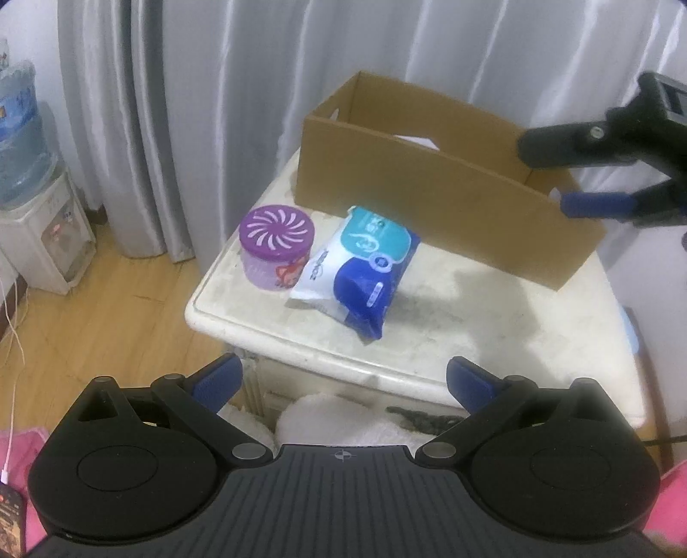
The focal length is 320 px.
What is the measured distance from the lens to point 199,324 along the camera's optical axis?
0.251 m

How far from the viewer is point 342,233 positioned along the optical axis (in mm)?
258

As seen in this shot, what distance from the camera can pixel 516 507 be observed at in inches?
1.61

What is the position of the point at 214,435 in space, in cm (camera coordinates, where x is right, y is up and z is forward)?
(-3.1, -3.4, 6.6)

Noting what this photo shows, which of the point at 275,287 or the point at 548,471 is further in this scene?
the point at 275,287

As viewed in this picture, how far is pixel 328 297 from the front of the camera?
9.47 inches

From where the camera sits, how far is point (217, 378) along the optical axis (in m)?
0.110

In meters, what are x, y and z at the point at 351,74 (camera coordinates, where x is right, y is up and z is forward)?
(0.014, 0.436, 0.542)

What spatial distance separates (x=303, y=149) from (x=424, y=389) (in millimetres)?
251

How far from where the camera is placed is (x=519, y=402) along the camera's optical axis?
7.9 cm

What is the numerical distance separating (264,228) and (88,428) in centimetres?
22.2

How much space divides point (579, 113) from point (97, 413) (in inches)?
29.64

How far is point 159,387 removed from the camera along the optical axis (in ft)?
0.274

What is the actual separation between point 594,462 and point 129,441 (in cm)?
10.4

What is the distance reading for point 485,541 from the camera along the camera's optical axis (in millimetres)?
36

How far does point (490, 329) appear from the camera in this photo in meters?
0.299

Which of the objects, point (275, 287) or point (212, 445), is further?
point (275, 287)

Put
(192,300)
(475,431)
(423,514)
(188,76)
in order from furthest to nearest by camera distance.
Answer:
(188,76) → (192,300) → (475,431) → (423,514)

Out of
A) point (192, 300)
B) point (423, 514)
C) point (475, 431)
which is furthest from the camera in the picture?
point (192, 300)

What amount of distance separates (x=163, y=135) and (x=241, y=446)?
2.610 ft

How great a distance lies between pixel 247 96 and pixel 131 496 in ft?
2.134

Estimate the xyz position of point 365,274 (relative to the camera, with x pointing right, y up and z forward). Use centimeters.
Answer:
(1.5, 1.1, 23.6)

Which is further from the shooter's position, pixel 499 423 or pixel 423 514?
pixel 499 423
